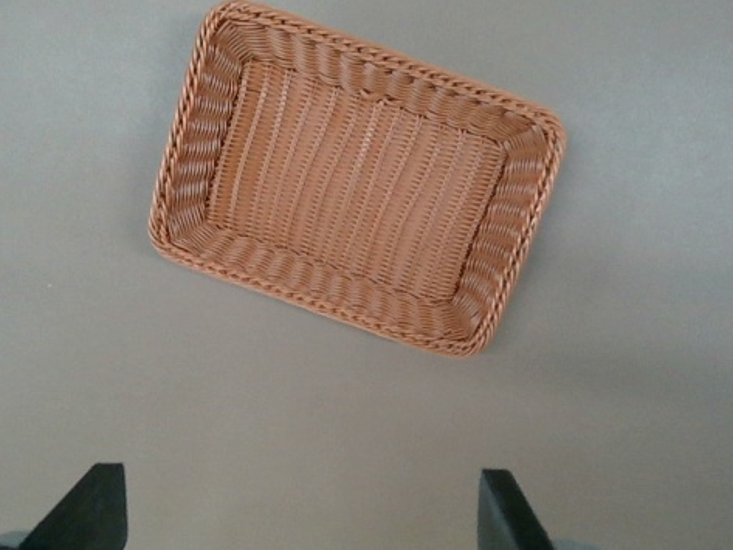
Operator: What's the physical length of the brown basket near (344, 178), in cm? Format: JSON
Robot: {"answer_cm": 34.5}
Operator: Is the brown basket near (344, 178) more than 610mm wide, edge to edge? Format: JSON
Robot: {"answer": false}
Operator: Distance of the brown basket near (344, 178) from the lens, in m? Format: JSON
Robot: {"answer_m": 0.611}
